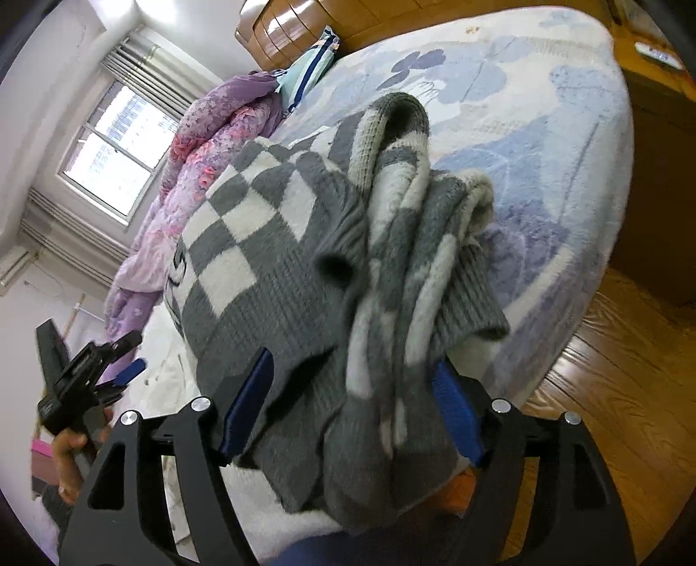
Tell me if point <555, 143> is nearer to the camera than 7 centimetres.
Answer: no
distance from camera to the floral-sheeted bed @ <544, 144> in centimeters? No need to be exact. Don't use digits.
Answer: seventeen centimetres
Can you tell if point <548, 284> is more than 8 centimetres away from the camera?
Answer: yes
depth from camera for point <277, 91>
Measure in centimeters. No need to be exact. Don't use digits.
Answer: seventy-seven centimetres
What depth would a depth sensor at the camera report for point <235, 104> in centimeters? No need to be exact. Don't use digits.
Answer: sixty-six centimetres
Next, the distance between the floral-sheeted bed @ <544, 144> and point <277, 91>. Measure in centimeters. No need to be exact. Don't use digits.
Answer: ninety-four centimetres
